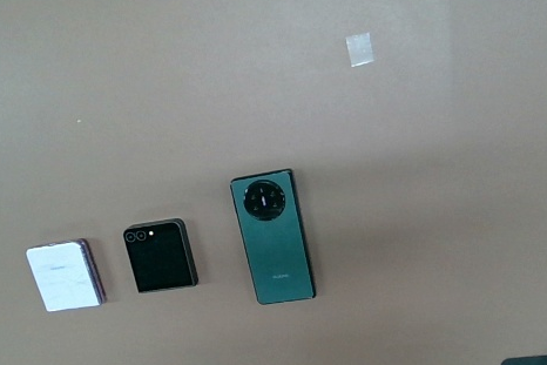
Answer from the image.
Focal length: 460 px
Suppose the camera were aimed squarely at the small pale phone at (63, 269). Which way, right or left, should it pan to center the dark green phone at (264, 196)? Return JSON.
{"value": "right"}
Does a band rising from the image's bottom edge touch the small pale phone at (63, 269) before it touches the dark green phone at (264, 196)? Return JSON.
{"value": "yes"}
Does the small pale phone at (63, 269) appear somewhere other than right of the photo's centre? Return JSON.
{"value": "yes"}
